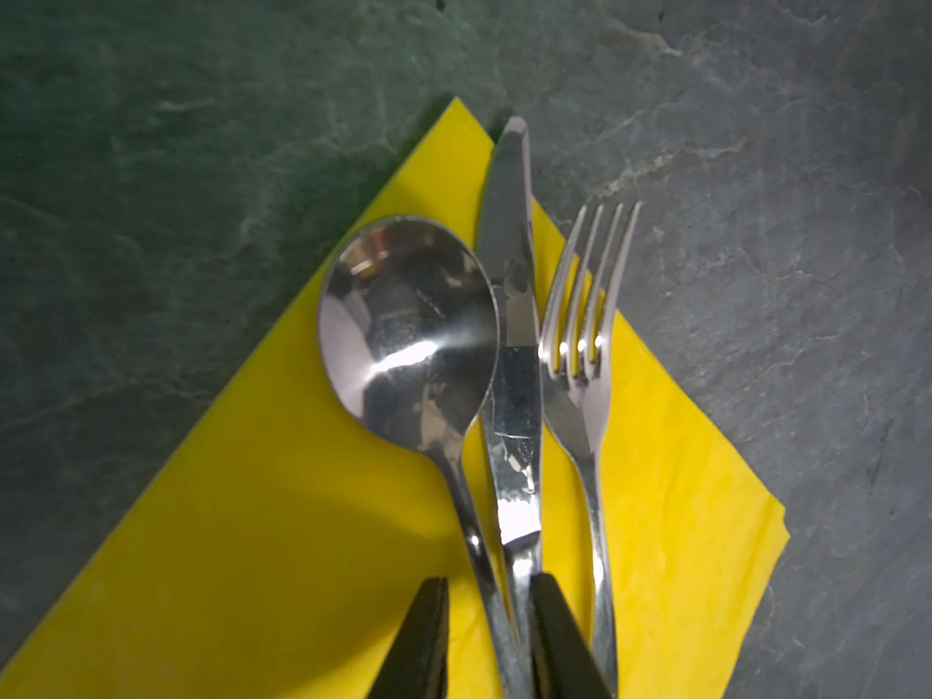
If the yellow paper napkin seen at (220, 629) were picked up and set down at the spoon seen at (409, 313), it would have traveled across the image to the right.
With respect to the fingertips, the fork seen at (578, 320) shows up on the right side of the frame.
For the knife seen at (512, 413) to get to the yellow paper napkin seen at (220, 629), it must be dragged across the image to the left.
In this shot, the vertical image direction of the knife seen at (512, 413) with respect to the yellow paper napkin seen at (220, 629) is up.
